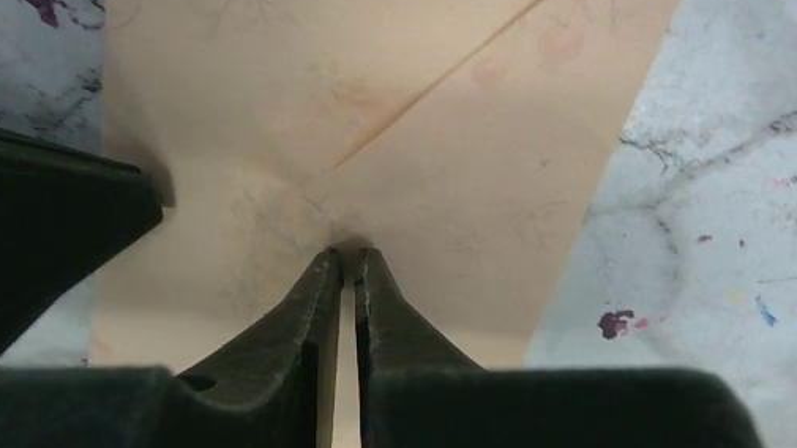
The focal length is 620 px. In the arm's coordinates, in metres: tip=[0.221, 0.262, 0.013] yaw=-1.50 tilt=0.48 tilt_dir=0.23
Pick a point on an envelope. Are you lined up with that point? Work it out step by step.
Envelope: pixel (381, 43)
Where the gripper would land: (351, 257)
Gap right in the image ≈ 0.008 m
Gap up in the image ≈ 0.053 m
Image right, in the arm's axes = (cos(yaw), sin(yaw)) = (cos(-1.50), sin(-1.50)) = (0.071, -0.997)
Image up, in the arm's axes = (-sin(yaw), cos(yaw)) = (0.997, 0.071)
Move = gap right × image right + gap up × image up = 0.008 × (0.071, -0.997) + 0.053 × (0.997, 0.071) = (0.053, -0.004) m
Goal = tip + move = (0.221, 0.262) + (0.053, -0.004) = (0.274, 0.258) m
Distance to move = √(0.053² + (-0.004)²) = 0.053 m
Lined up (within 0.02 m)? 0.053 ≥ 0.02, so no
